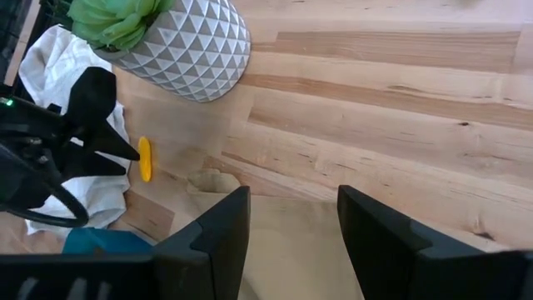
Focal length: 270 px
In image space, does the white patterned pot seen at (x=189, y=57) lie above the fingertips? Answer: Yes.
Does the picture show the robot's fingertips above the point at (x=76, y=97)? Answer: No.
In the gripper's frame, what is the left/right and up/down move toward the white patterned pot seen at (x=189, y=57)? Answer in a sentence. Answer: Aligning the claw with the white patterned pot seen at (x=189, y=57) in the end effector's frame takes 9.1 centimetres to the left and 4.9 centimetres up.
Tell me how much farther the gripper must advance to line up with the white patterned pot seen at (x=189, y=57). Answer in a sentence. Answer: Depth-wise, along the approach, the white patterned pot seen at (x=189, y=57) lies in front of the fingers by 18.2 centimetres.
